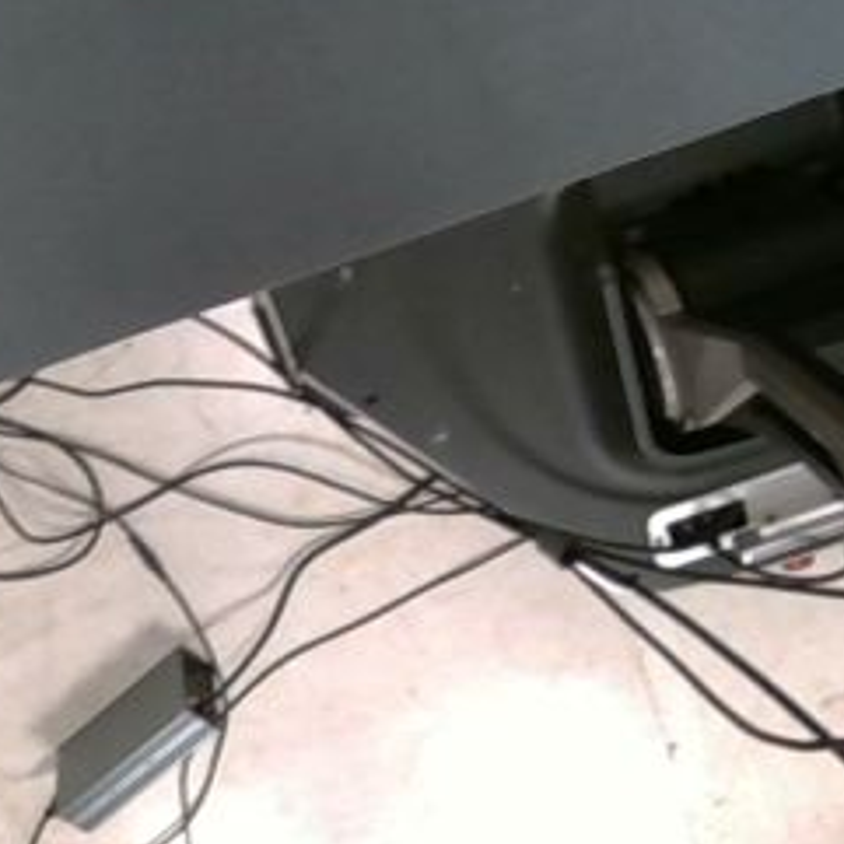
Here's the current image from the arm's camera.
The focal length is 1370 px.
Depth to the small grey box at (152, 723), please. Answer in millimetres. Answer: 1537 millimetres
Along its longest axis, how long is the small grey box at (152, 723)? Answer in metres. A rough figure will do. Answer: 0.23 metres
